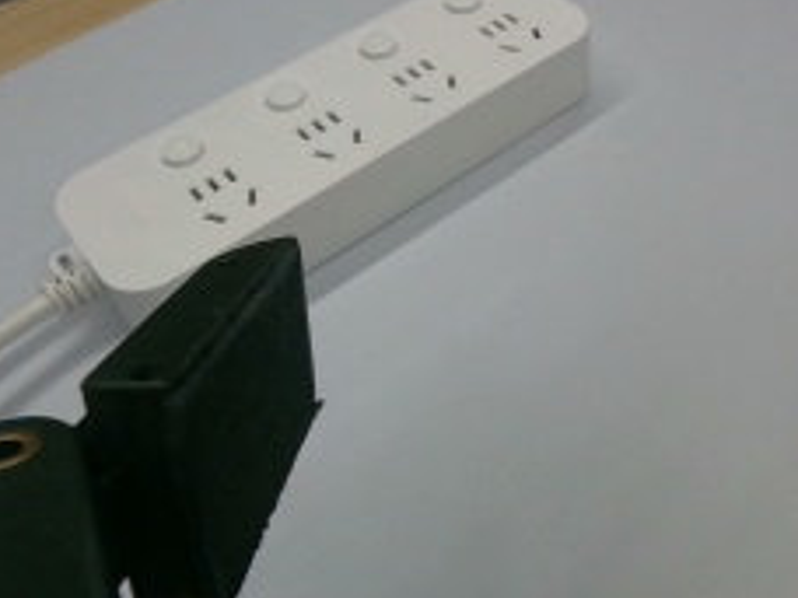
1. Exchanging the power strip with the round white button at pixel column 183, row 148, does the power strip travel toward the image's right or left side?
Left
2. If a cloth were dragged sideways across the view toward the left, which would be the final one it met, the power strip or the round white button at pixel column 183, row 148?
The round white button
